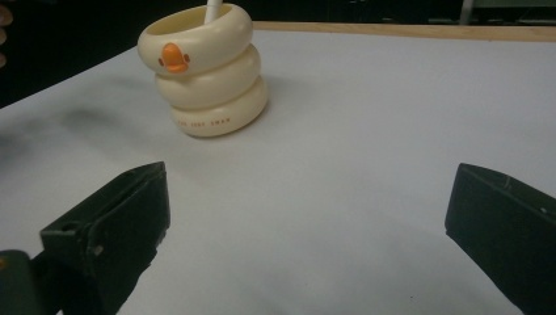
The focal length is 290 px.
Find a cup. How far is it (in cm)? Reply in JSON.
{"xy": [201, 57], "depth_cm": 22.0}
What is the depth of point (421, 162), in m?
0.206
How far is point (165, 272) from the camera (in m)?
0.179
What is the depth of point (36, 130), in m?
0.372
